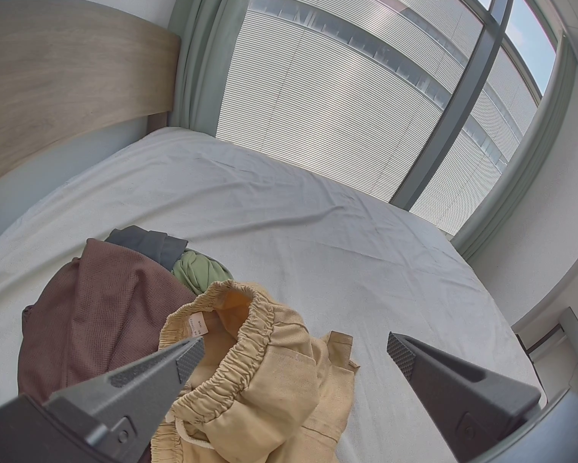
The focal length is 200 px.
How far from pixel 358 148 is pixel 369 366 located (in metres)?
1.21

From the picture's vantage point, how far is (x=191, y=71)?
2.436 ft

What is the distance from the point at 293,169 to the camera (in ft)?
3.29

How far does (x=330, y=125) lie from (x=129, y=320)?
1244mm

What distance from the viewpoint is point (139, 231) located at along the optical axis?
0.918 ft

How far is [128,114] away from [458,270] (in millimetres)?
1678

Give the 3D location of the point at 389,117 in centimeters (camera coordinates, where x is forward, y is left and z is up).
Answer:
(106.6, -62.6, 72.2)

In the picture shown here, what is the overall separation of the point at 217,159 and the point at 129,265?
2.090ft

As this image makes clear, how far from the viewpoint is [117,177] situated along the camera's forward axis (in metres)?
0.43

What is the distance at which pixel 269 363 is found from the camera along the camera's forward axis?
0.444ft

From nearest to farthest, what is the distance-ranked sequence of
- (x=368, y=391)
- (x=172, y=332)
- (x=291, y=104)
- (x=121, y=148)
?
(x=172, y=332), (x=368, y=391), (x=121, y=148), (x=291, y=104)

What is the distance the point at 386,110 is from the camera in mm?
1037

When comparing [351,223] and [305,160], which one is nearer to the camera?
[351,223]

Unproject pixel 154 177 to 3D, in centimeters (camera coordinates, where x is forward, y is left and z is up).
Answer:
(49.8, 38.9, 16.0)

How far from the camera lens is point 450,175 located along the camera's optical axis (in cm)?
118.6

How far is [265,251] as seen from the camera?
436mm

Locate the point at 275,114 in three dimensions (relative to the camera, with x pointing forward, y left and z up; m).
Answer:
(1.031, 0.079, 0.668)

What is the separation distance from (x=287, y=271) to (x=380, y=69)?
1.26 meters

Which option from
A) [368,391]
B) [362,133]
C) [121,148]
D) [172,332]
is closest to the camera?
[172,332]

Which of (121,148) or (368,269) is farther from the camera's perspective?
(121,148)

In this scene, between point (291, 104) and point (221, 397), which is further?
point (291, 104)

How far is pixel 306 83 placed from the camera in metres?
0.94

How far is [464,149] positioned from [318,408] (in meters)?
1.72
